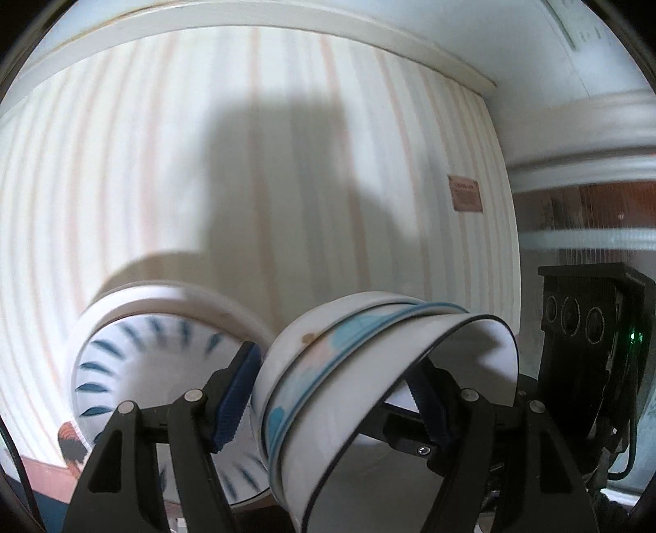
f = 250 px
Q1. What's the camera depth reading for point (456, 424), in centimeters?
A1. 7.0 centimeters

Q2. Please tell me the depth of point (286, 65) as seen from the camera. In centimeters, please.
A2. 18.2 centimeters

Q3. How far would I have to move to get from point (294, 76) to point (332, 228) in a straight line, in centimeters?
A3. 15.9 centimeters

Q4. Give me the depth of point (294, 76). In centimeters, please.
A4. 18.6 centimeters

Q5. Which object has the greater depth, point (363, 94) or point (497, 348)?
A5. point (363, 94)

